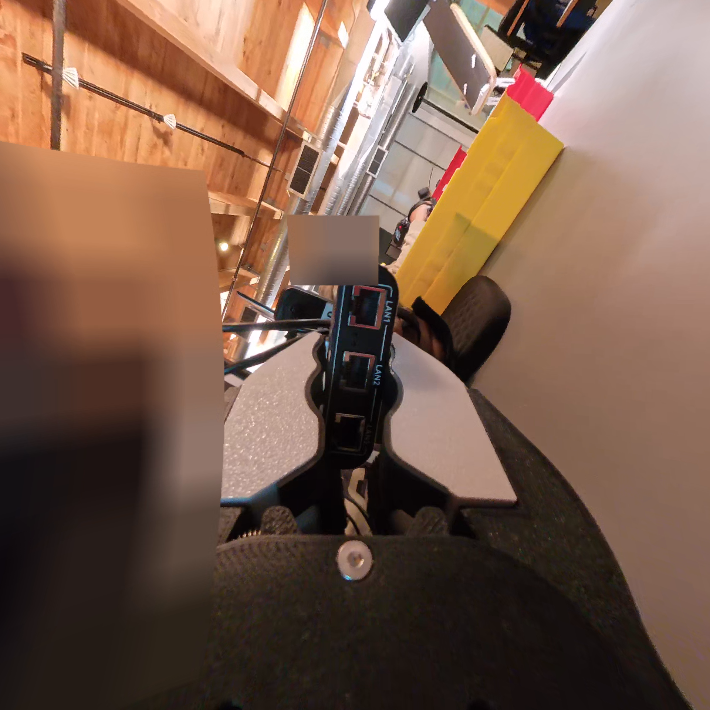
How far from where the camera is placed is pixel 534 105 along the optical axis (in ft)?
2.25

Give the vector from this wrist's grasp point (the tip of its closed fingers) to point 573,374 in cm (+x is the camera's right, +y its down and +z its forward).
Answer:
(11.7, 1.9, 1.4)

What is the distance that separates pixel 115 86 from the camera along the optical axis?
231.5cm

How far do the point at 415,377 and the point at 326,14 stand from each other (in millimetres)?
5553

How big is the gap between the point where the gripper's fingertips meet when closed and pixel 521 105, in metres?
0.88

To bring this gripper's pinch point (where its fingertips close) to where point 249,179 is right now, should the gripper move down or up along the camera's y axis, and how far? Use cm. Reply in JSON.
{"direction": "up", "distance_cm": 258.9}

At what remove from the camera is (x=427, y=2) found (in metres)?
0.64

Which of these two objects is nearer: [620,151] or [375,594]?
[375,594]

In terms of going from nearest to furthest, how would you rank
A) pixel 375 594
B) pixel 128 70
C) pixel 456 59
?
pixel 375 594 < pixel 456 59 < pixel 128 70

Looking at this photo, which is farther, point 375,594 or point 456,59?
point 456,59

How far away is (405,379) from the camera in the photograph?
97 mm

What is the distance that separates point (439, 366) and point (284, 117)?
4.87 metres

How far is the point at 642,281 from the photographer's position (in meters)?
0.15

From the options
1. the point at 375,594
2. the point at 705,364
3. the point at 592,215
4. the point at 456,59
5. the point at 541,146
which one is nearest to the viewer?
the point at 375,594

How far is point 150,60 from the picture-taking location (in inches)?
95.89

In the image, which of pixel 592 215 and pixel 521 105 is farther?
pixel 521 105

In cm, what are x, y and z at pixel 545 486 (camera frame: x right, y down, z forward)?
(4.2, 2.9, 6.6)

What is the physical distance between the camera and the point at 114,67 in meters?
2.24

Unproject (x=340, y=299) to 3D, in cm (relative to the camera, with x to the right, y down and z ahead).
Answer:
(-0.5, -1.9, 10.2)

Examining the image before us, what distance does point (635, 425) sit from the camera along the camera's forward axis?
4.51 inches

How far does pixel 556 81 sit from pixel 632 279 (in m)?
0.94

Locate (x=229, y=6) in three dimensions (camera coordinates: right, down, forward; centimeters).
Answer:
(-117.4, -326.8, 279.3)

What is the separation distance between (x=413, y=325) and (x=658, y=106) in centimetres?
24.1

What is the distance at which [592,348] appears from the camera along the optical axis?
0.16 metres

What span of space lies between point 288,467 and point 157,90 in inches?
152.25

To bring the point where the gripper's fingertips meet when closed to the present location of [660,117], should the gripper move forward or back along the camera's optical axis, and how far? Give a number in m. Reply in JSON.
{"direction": "forward", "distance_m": 0.069}

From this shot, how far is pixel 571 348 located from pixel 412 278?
0.29 metres
